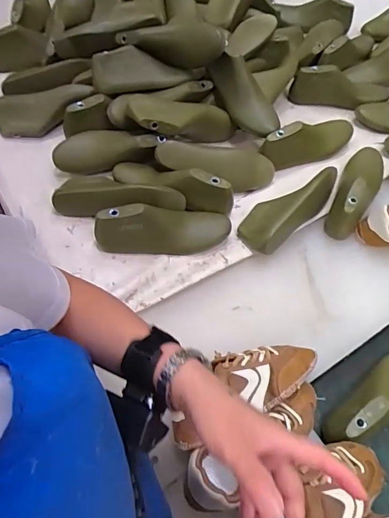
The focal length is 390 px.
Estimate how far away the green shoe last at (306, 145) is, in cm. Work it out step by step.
Edges: (260, 152), (353, 130)
Real span ≈ 20.1 cm
Apparent span = √((353 − 260)² + (152 − 130)²) = 96 px
Distance from the camera = focal length × real span / apparent span = 390 × 20.1 / 96 = 81.7 cm
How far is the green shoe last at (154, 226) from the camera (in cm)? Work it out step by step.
Edges: (94, 227), (230, 232)
Real span ≈ 23.8 cm
Apparent span = √((230 − 94)² + (232 − 227)²) = 136 px
Distance from the camera = focal length × real span / apparent span = 390 × 23.8 / 136 = 68.2 cm
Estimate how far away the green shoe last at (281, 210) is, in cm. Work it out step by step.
Edges: (246, 246), (335, 168)
Real span ≈ 22.5 cm
Apparent span = √((335 − 246)² + (246 − 168)²) = 118 px
Distance from the camera = focal length × real span / apparent span = 390 × 22.5 / 118 = 74.4 cm
